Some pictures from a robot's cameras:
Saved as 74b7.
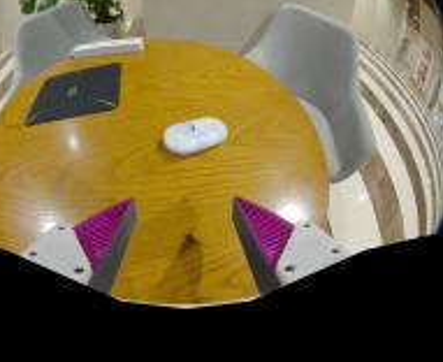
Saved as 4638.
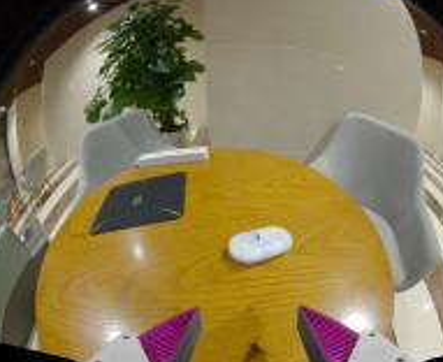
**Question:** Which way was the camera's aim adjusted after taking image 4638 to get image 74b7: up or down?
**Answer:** Down.

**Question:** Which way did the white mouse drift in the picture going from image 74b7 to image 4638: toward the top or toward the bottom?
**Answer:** Toward the bottom.

